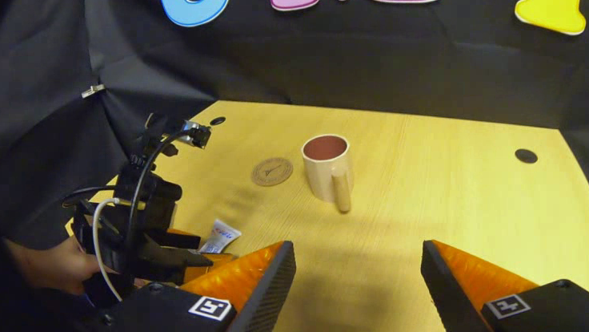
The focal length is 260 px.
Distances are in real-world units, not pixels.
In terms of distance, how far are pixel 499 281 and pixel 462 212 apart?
0.976 feet

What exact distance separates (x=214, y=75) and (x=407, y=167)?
63.3 centimetres

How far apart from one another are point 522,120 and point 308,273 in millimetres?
554

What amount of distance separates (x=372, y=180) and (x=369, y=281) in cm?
20.3

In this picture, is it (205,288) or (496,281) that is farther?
(205,288)

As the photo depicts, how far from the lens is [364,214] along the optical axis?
380mm

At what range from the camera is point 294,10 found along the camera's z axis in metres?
0.442

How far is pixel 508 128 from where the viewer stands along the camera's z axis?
414mm

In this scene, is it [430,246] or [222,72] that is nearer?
[430,246]

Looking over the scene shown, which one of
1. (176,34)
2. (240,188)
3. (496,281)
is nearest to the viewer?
(496,281)

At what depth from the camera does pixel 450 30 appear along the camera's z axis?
334 mm

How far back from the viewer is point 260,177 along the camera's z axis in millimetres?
511

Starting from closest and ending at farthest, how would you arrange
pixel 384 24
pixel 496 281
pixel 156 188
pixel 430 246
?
pixel 496 281 → pixel 430 246 → pixel 156 188 → pixel 384 24

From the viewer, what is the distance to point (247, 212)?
17.47 inches

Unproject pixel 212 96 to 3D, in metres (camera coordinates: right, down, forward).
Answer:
(-0.298, -0.259, 0.845)

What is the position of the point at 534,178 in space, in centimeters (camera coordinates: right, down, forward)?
(40.9, 4.4, 30.4)

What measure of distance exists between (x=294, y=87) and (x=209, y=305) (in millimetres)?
628

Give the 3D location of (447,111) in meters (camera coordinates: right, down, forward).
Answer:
(0.336, -0.133, 0.484)

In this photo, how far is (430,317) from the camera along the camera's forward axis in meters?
0.223

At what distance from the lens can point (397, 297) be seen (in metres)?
0.260

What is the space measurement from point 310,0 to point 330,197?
420 millimetres

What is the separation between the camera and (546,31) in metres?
0.219

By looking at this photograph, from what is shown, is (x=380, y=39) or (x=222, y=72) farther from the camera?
(x=222, y=72)
